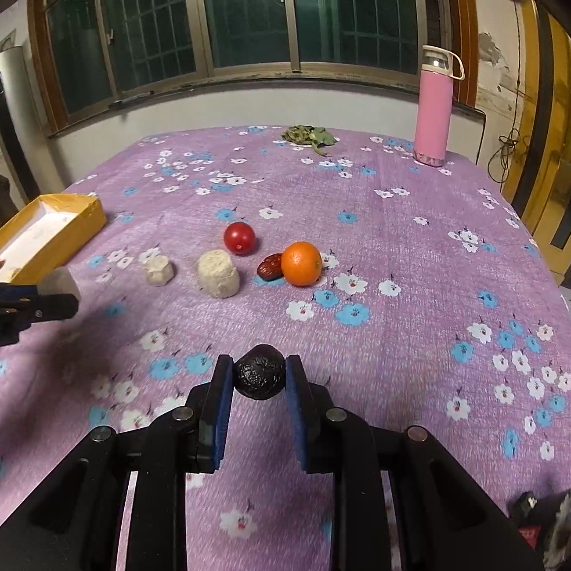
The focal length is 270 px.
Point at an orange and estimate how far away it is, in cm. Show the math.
Pixel: (300, 264)
Edge pixels: (301, 241), (301, 285)
Size in the image = 285 - 241 = 44 px
Physical size ≈ 3.4 cm
Distance from the camera = focal length * physical size / size in the image = 270 * 3.4 / 44 = 20.9 cm
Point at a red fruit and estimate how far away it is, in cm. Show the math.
Pixel: (239, 236)
Edge pixels: (223, 238), (255, 238)
Size in the image = 255 - 223 = 32 px
Physical size ≈ 2.9 cm
Distance from the camera = focal length * physical size / size in the image = 270 * 2.9 / 32 = 24.5 cm
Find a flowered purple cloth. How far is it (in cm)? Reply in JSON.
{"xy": [434, 319], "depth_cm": 18.1}
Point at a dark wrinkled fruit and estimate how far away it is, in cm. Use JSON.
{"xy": [258, 371], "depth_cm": 11.0}
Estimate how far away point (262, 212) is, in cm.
29.9
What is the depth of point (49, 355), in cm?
19.0
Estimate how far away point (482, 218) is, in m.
0.264
